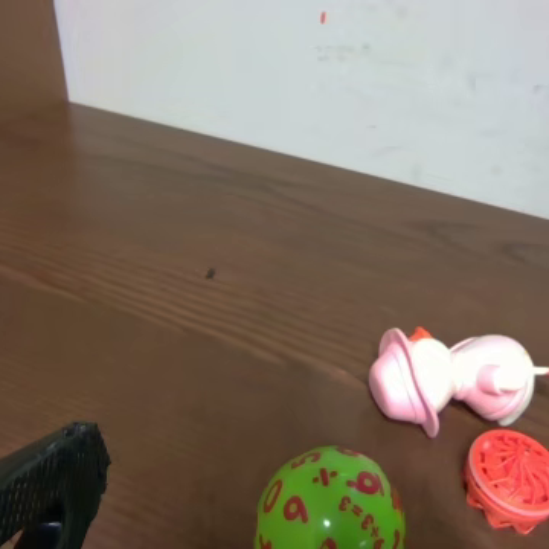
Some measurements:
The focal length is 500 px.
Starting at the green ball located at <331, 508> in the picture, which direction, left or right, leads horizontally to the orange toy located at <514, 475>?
Right.
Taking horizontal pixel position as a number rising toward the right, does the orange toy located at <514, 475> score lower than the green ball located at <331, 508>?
No.
